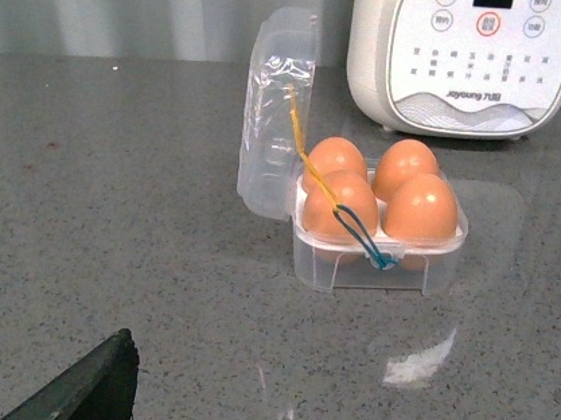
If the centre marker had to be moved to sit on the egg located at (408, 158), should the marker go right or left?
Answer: right
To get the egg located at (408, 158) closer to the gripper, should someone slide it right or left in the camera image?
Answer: left
